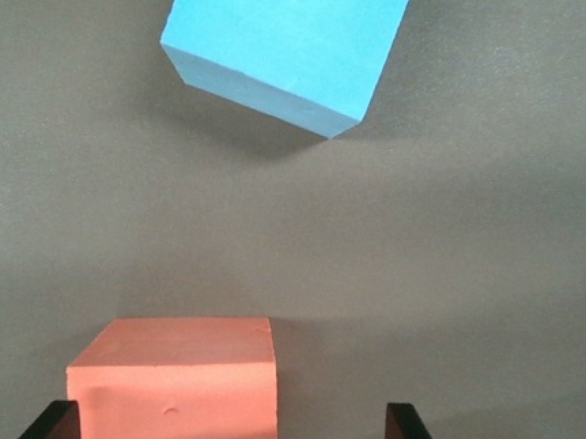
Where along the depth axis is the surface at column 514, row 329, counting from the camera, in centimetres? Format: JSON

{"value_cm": 22.1}

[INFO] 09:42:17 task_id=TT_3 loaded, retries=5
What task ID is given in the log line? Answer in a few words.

TT_3

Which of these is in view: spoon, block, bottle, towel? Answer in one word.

Block

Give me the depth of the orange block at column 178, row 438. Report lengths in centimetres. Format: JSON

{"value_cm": 15.3}

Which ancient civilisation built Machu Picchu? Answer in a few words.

The Inca

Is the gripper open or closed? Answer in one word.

Open

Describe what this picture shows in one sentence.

A light blue block and an orange-red block sit on a plain grey surface, with the dark tips of a gripper at the bottom edge.

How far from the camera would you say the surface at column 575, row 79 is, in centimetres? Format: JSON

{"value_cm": 21.6}

